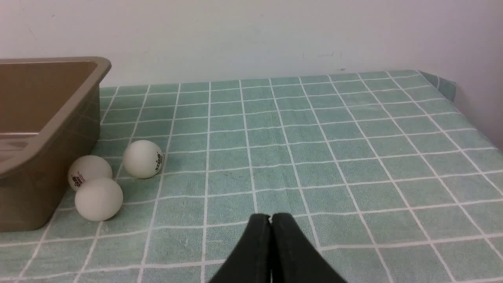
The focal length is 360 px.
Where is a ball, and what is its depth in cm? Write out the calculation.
Pixel: (98, 195)
Edge pixels: (98, 178), (98, 221)
Apparent size = 221 - 178 = 43 px
True size ≈ 3.9 cm
Distance from the camera = focal length × true size / apparent size = 360 × 3.9 / 43 = 32.7 cm
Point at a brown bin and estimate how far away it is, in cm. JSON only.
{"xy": [49, 87], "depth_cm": 45.1}
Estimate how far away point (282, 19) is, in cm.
54.5
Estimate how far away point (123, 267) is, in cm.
29.3
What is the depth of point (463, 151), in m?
0.405
